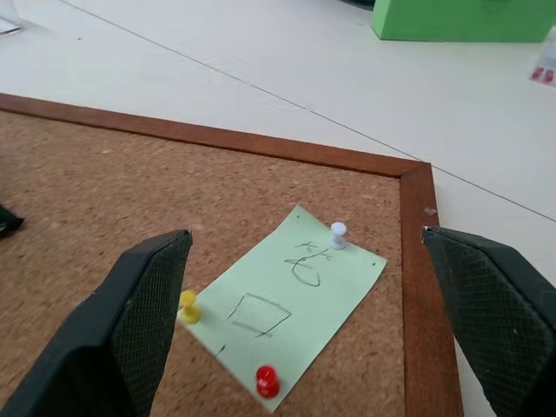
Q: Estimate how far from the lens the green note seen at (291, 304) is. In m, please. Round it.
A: The camera is 0.13m from the green note seen at (291, 304).
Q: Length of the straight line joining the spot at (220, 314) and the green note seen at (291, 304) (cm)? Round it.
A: I get 3cm.
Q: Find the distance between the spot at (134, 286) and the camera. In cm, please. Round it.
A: The depth is 7cm.
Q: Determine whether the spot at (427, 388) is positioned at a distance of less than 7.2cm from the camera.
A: no
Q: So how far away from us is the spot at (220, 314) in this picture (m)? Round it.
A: About 0.13m from the camera.
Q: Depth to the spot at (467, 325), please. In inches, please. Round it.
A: I'd estimate 3in.
